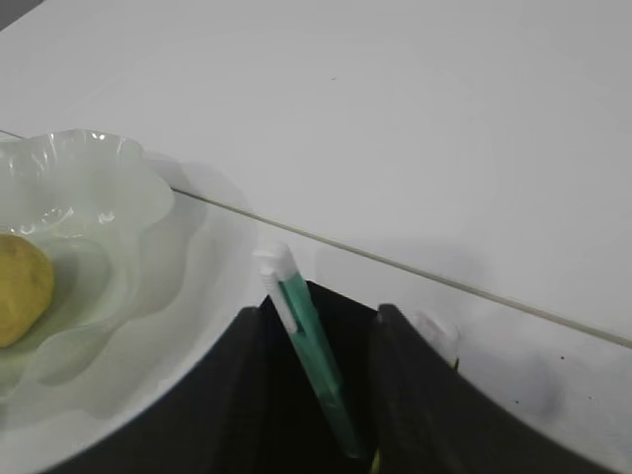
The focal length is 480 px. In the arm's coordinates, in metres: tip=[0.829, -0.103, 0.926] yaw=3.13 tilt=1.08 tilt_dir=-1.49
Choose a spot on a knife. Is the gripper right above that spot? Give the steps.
Knife: pixel (307, 337)
Spot straight below the gripper: (357, 436)
Gap right in the image ≈ -0.013 m
Gap up in the image ≈ 0.026 m
Image right, in the arm's axes = (cos(yaw), sin(yaw)) = (cos(3.13), sin(3.13)) = (-1.000, 0.012)
Image up, in the arm's axes = (-sin(yaw), cos(yaw)) = (-0.012, -1.000)
Move = gap right × image right + gap up × image up = -0.013 × (-1.000, 0.012) + 0.026 × (-0.012, -1.000) = (0.013, -0.026) m
New position = tip + move = (0.829, -0.103) + (0.013, -0.026) = (0.842, -0.129) m
Length of the move = √(0.013² + (-0.026)²) = 0.029 m
Lined up (within 0.02 m)? 0.029 ≥ 0.02, so no
